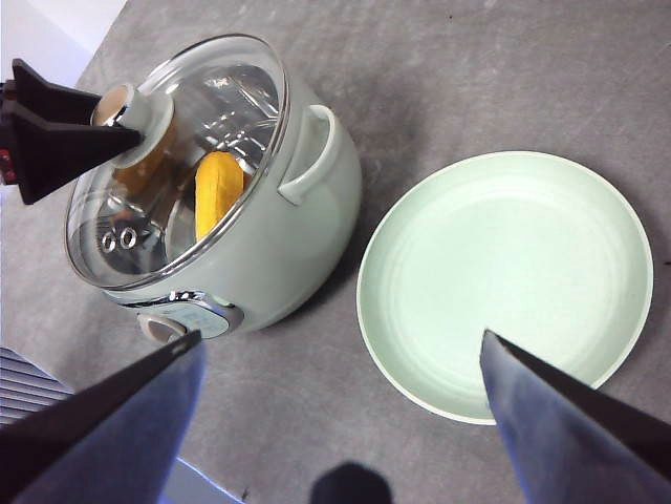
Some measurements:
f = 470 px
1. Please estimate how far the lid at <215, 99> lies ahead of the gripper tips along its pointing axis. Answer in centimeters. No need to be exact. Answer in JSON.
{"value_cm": 35}
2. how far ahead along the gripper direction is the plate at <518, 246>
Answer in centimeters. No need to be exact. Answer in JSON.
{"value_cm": 21}
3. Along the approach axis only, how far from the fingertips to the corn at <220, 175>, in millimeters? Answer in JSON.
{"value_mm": 316}
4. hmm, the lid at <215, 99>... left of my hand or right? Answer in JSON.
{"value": "left"}
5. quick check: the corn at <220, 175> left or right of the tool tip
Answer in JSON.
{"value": "left"}
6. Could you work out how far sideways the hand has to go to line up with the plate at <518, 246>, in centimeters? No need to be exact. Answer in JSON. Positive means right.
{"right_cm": 13}
